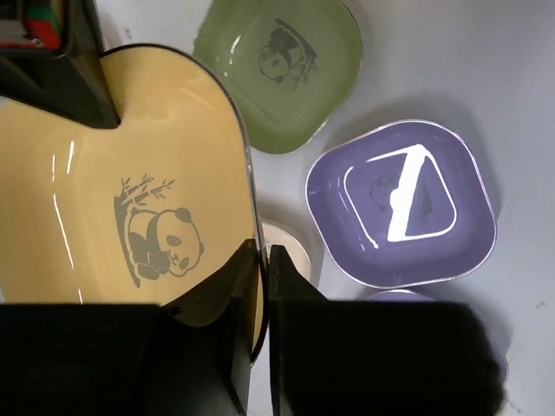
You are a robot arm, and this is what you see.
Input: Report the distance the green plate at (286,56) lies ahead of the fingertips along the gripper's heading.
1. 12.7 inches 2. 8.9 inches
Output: 2.
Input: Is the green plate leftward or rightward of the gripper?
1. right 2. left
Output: 1.
